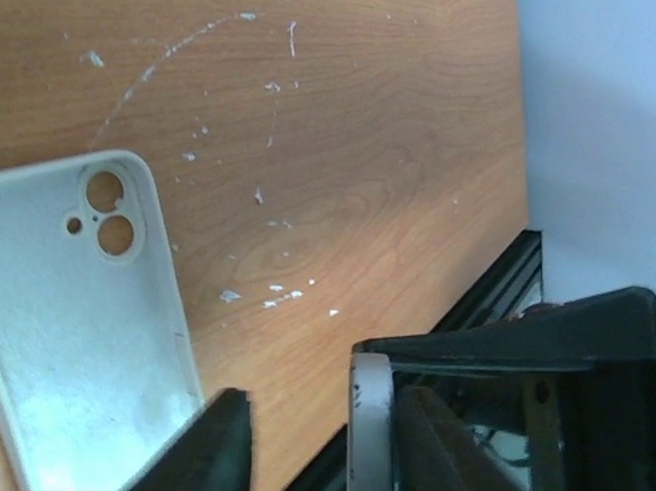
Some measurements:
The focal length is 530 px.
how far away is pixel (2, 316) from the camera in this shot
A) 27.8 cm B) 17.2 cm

B

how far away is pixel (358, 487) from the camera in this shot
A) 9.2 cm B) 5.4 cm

A

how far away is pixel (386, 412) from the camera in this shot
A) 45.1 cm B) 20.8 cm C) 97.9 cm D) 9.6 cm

D

